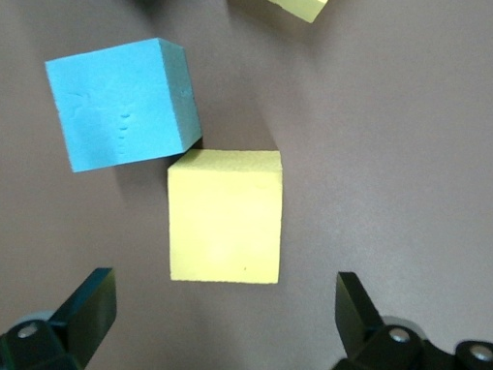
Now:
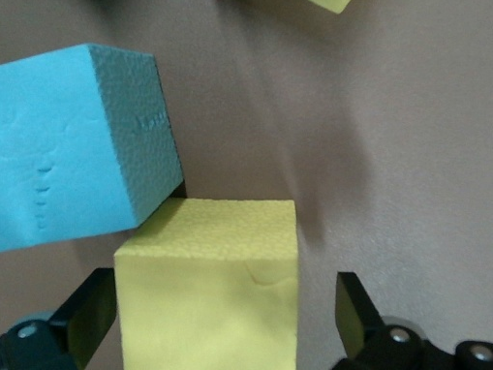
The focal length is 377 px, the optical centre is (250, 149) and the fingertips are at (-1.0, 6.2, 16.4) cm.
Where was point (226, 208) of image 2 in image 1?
[232, 154]
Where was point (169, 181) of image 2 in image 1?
[196, 132]
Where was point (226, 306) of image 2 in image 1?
[238, 202]
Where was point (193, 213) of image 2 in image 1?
[210, 155]
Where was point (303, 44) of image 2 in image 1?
[287, 42]
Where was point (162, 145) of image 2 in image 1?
[190, 108]
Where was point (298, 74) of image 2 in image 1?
[283, 63]
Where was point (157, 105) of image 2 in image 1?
[187, 81]
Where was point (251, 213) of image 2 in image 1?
[250, 156]
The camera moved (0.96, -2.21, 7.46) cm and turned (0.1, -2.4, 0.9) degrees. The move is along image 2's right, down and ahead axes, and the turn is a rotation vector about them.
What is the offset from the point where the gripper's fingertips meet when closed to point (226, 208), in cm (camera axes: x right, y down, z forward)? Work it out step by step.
In image 1: (232, 154)
Lens distortion: small
With the camera's turn undone = (232, 154) rotated by (-0.1, 2.4, -0.9) degrees = (248, 155)
Parallax in y = 155 - 208 = -53 px
Pixels from centre = 155 - 149 = 6 px
Depth = (focal length × move down - pixels from centre × move ahead) / parallax = (377 × (-2.21) - 6 × 7.46) / (-53) = (-833.17 - 44.76) / (-53) = -877.93 / (-53) = 16.6 cm
Right of the camera = (x - centre x) × depth / focal length = (226 - 250) × 16.6 / 377 = -1.1 cm
Down from the camera = (y - centre y) × depth / focal length = (208 - 149) × 16.6 / 377 = 2.6 cm
From the fingertips = (right, down, depth) - fingertips = (-1.1, 2.6, 16.6) - (-1.0, 6.2, 16.4) = (-0.1, -3.6, 0.2) cm
Between the fingers? no
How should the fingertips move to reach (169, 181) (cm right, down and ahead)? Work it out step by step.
In image 1: (196, 132)
Lens distortion: small
With the camera's turn undone = (196, 132) rotated by (-0.1, 2.4, -0.9) degrees = (212, 133)
Parallax in y = 133 - 181 = -48 px
Pixels from centre = 133 - 149 = -16 px
Depth = (focal length × move down - pixels from centre × move ahead) / parallax = (377 × (-2.21) - (-16) × 7.46) / (-48) = (-833.17 - (-119.36)) / (-48) = -713.81 / (-48) = 14.9 cm
Right of the camera = (x - centre x) × depth / focal length = (169 - 250) × 14.9 / 377 = -3.2 cm
Down from the camera = (y - centre y) × depth / focal length = (181 - 149) × 14.9 / 377 = 1.3 cm
From the fingertips = (right, down, depth) - fingertips = (-3.2, 1.3, 14.9) - (-1.0, 6.2, 16.4) = (-2.2, -4.9, -1.5) cm
Between the fingers? no
